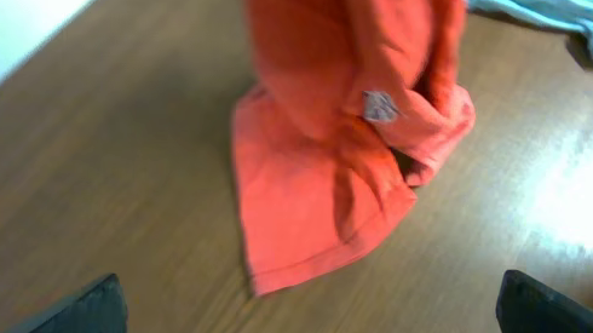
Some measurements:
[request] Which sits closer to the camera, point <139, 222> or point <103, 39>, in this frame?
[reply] Point <139, 222>
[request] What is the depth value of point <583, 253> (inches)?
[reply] 14.1 inches
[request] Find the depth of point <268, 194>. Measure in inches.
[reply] 15.9 inches
